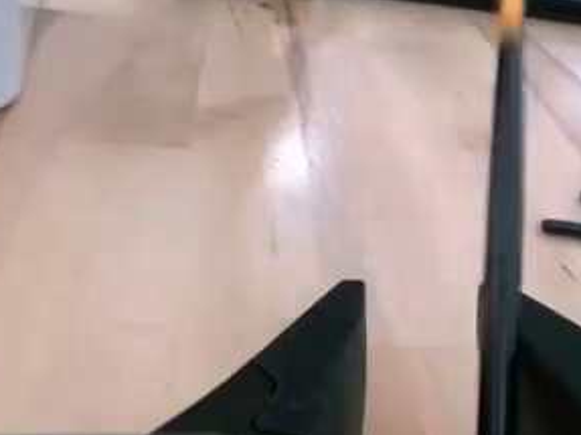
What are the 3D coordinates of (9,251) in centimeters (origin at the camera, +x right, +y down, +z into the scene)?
(-8.0, 1.0, 19.8)

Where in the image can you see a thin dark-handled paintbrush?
(494, 179)

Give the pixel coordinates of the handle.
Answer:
[492, 361]

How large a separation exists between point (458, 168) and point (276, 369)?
21.6 centimetres

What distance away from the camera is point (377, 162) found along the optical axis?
27.0cm

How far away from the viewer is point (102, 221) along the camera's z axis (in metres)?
0.215

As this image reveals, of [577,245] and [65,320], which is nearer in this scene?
[65,320]

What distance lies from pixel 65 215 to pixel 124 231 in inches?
0.79

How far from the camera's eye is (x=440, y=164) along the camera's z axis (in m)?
0.274

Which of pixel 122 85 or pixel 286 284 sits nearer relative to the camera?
pixel 286 284

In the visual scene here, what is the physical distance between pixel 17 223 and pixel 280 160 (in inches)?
3.85

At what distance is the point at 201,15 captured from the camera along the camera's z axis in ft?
1.325

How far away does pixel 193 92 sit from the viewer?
1.008ft

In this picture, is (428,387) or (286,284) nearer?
(428,387)

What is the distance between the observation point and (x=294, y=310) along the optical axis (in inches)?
7.43

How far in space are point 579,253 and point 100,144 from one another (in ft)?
0.602

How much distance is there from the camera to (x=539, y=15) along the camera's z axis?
0.508 m

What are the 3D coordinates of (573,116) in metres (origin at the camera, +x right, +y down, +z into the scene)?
(0.155, -0.055, 0.341)

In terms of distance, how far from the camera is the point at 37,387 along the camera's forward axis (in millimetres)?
158
